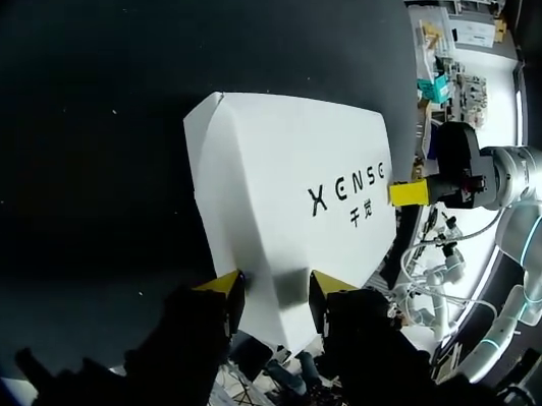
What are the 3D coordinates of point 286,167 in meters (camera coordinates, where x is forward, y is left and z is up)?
(0.096, -0.007, 0.016)

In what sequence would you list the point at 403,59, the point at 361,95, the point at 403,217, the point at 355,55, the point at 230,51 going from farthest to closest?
the point at 403,217, the point at 403,59, the point at 361,95, the point at 355,55, the point at 230,51

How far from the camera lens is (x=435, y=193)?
0.172 meters

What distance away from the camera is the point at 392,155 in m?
0.388

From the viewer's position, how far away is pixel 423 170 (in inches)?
134.74

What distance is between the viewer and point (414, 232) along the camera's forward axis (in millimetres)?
1082

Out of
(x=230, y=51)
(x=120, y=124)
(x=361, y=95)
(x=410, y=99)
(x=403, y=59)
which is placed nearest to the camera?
(x=120, y=124)

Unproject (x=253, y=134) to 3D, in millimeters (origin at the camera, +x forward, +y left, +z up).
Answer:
(87, 8, 29)

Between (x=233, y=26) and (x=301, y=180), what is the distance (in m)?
0.119

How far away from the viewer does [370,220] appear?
171mm

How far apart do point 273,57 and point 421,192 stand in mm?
183

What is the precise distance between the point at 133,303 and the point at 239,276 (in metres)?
0.087

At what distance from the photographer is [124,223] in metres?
0.104

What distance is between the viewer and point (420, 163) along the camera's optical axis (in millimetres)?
3358

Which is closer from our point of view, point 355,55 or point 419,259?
point 355,55

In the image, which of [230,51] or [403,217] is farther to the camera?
[403,217]

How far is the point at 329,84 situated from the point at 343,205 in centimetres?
14.3

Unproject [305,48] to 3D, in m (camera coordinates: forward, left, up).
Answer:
(0.158, -0.030, 0.142)

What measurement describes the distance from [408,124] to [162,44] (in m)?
0.564

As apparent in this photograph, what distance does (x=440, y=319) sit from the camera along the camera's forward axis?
865 millimetres

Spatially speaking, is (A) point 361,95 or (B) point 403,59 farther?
(B) point 403,59

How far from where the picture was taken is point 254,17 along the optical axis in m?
0.117

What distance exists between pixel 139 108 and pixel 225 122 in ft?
0.185
